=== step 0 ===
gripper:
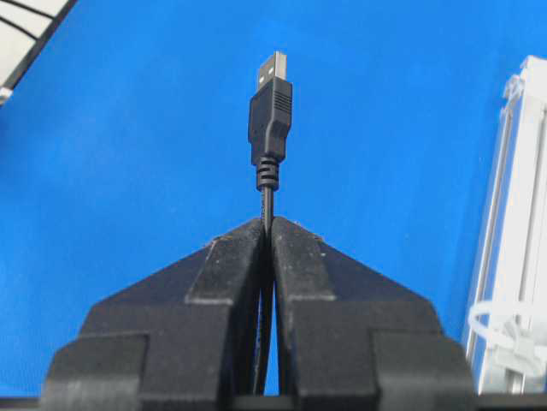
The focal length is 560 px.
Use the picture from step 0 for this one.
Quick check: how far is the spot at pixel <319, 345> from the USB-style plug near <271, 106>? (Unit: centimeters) Around 9.3 cm.
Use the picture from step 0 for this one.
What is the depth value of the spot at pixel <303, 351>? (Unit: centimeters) Around 7.7 cm.
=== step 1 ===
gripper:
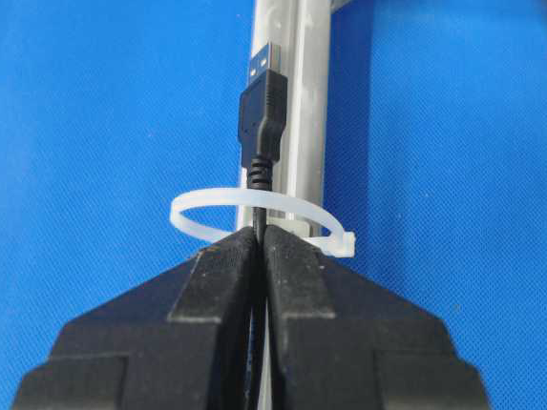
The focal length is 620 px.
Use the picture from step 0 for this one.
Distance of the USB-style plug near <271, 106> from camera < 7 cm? No.
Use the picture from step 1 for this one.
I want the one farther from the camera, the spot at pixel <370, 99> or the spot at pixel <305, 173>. The spot at pixel <370, 99>.
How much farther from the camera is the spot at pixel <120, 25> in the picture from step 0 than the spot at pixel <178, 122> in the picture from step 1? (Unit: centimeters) 8.2 cm.
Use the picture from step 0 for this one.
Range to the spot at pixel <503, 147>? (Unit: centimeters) Around 31.4 cm.
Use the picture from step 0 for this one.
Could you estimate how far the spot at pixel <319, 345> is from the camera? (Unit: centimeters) Around 8.1 cm.
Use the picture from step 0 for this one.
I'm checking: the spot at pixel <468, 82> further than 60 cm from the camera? No.
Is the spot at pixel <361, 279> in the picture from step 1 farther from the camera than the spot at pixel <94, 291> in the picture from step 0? No.
